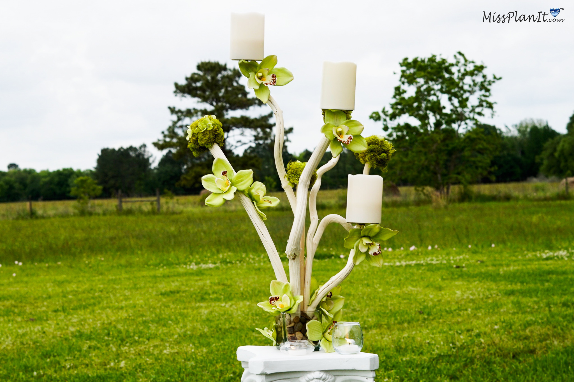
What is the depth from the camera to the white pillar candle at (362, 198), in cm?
271.8
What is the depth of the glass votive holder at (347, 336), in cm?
268.9
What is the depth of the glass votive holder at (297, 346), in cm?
269.5
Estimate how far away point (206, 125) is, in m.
2.825
